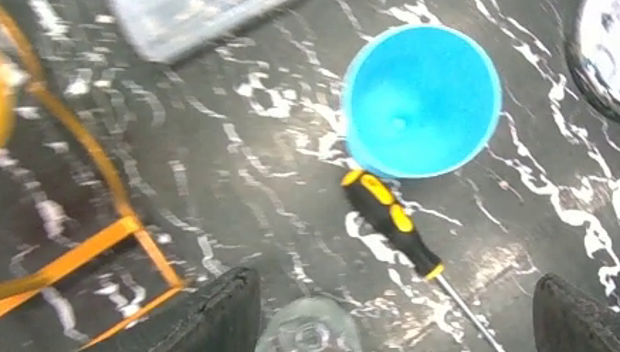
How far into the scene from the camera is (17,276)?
0.50 m

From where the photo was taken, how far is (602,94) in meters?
0.47

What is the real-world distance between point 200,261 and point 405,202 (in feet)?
0.55

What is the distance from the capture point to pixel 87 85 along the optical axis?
501mm

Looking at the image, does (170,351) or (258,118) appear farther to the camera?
(258,118)

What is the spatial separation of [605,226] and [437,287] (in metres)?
0.15

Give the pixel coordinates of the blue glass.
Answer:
(424, 100)

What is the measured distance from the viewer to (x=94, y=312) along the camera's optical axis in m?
0.49

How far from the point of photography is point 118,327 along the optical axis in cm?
49.0

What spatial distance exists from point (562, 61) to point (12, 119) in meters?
0.43

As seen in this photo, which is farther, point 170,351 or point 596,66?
point 596,66

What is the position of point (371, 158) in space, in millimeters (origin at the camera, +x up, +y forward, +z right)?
(9, 329, 34)

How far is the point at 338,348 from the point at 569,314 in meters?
0.32

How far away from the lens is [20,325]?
49.6 centimetres

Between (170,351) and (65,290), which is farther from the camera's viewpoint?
(65,290)

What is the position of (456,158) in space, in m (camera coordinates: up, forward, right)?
(0.010, 0.330, 0.081)

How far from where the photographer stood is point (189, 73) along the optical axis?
499 millimetres

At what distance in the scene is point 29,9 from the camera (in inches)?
19.87
